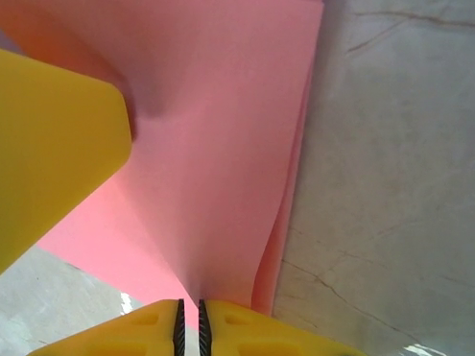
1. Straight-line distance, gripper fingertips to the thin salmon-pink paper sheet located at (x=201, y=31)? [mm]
66
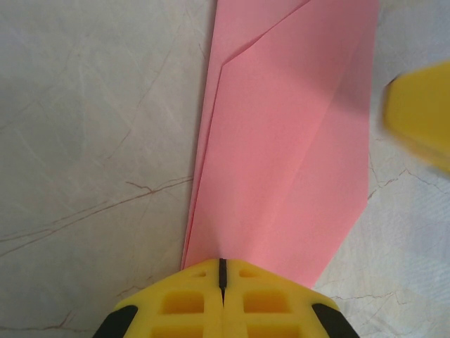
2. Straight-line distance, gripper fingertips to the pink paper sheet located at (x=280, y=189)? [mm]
38
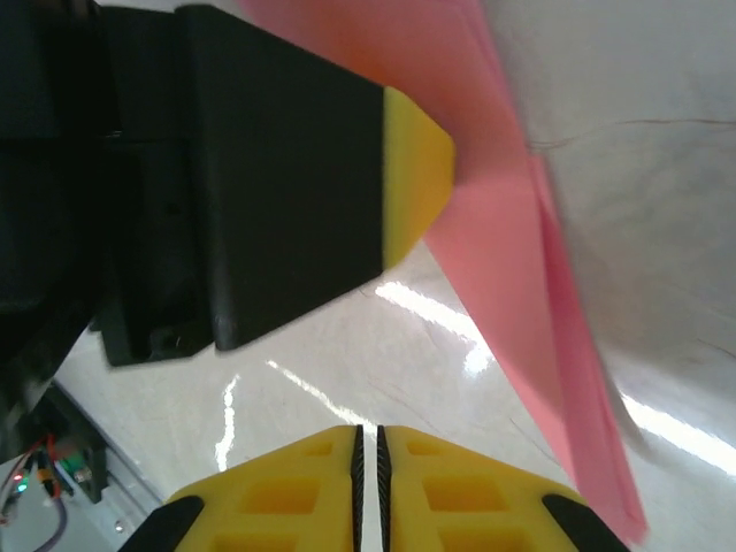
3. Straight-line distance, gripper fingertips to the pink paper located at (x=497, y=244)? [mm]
61
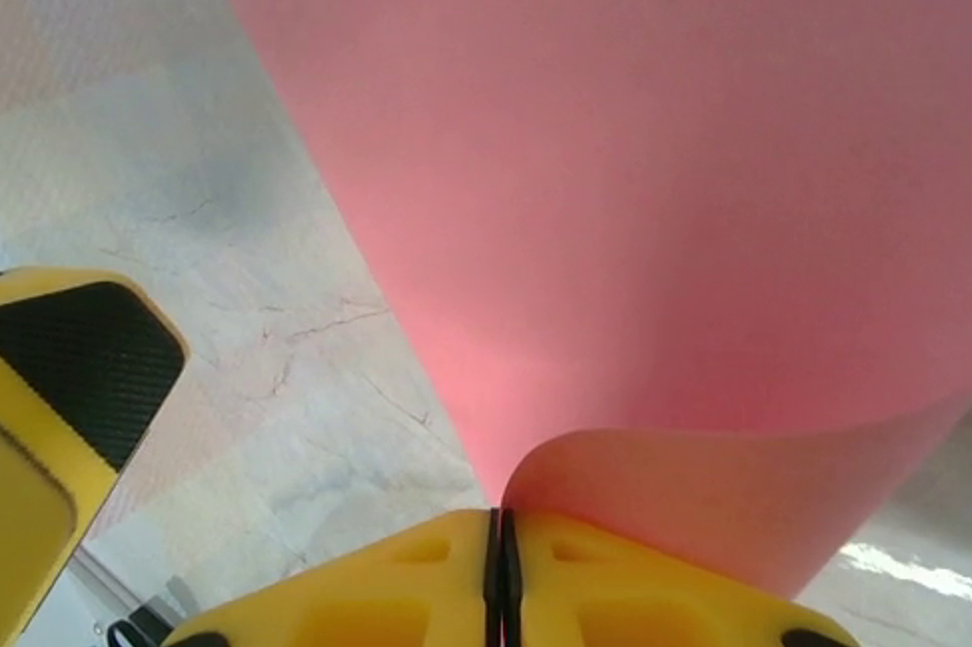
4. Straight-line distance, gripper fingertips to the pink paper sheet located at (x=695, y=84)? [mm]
57
